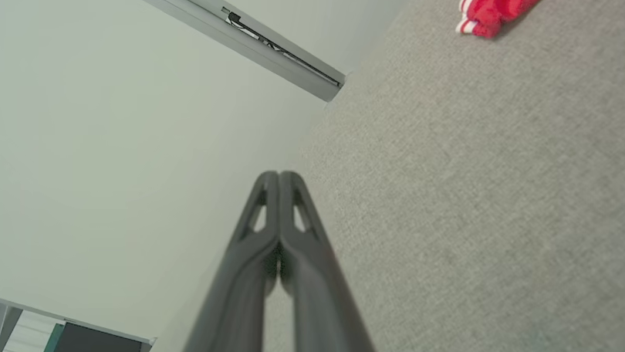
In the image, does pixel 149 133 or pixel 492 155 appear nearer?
pixel 492 155

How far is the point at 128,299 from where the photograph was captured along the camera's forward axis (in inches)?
41.58

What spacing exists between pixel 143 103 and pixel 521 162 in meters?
0.684

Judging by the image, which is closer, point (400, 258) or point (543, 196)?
point (543, 196)

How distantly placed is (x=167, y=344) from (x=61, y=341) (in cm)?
193.7

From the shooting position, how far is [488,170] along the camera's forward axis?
20.0 cm

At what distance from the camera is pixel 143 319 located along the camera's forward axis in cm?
112.0

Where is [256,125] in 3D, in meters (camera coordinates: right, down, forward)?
(-0.115, -0.104, 0.761)

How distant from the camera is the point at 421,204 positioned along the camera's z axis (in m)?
0.228

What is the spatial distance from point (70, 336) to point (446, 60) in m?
2.491

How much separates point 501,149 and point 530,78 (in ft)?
0.136

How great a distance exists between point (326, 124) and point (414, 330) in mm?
255

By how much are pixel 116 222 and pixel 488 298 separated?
88.9cm

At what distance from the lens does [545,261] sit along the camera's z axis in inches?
6.35

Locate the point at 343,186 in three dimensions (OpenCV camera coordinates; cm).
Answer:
(2.5, 0.8, 31.1)

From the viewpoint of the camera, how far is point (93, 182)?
0.799 metres

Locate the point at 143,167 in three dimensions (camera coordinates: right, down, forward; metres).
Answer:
(-0.365, -0.018, 0.789)

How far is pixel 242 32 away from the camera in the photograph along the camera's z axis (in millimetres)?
656

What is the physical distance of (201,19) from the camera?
2.056ft

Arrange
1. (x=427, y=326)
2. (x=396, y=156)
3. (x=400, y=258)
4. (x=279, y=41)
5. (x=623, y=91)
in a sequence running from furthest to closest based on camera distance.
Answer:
(x=279, y=41) → (x=396, y=156) → (x=400, y=258) → (x=427, y=326) → (x=623, y=91)

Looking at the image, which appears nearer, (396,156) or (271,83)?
(396,156)

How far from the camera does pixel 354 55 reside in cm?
70.4

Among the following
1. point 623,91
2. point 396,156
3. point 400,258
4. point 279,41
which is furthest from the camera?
point 279,41
